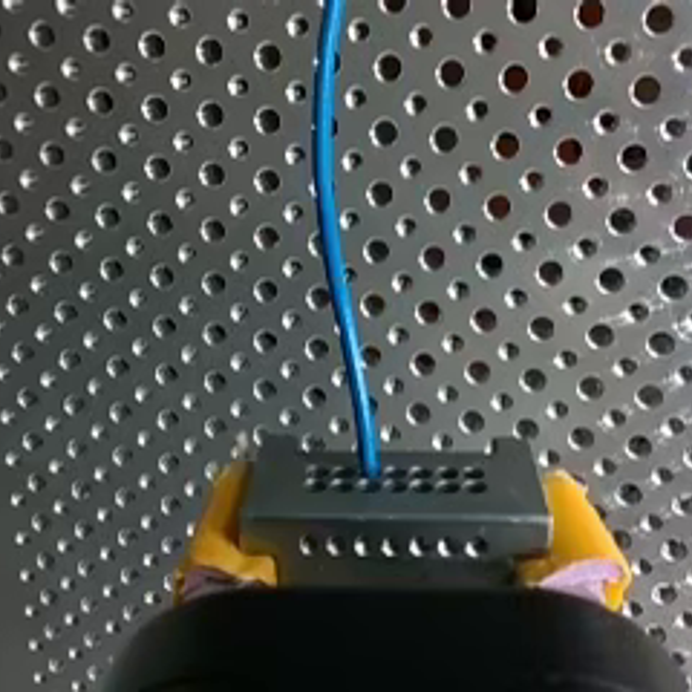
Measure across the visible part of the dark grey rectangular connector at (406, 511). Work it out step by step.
True size ≈ 3.9 cm
Edges: (243, 509), (546, 513)
Apparent size = √((546 - 243)² + (513 - 509)²) = 303 px
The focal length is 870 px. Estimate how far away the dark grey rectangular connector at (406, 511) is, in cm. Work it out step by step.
Distance = focal length · true size / apparent size = 870 · 3.9 / 303 = 11.2 cm
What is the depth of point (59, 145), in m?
0.310
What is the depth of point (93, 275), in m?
0.328
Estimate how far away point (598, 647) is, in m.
0.080
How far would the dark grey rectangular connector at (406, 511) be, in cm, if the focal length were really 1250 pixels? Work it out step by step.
Distance = focal length · true size / apparent size = 1250 · 3.9 / 303 = 16.1 cm
